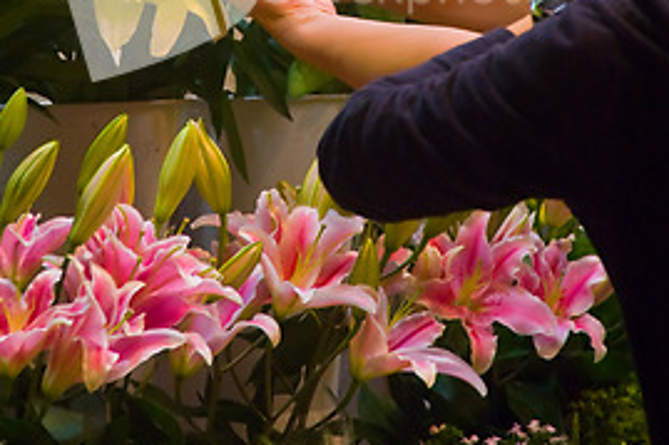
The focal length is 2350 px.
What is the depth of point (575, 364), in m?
3.073
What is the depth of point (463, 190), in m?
2.208
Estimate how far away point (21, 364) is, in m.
2.545
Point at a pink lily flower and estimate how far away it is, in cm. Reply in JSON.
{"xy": [481, 282], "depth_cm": 288.9}
